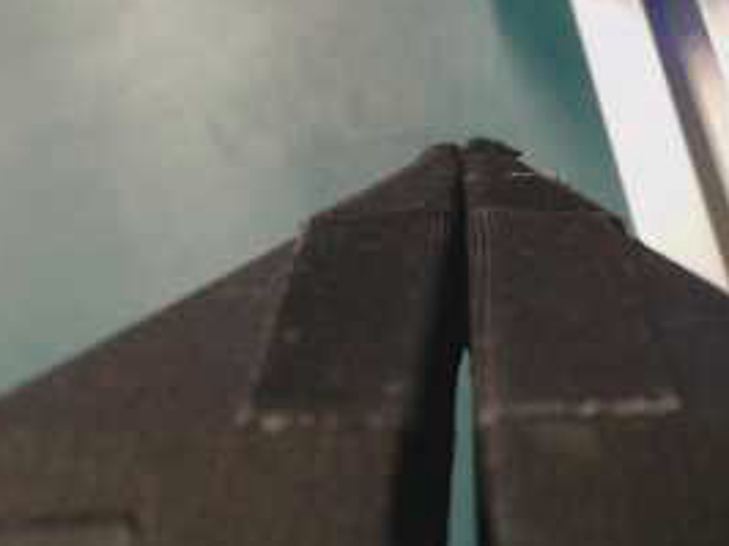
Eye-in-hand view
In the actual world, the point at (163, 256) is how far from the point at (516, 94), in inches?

2.7 inches

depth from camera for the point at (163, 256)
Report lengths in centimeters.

31.5 centimeters

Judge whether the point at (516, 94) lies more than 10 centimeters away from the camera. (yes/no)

Yes

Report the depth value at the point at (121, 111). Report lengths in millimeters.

338 millimeters

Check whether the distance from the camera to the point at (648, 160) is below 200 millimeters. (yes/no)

No

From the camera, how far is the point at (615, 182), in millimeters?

291 millimeters

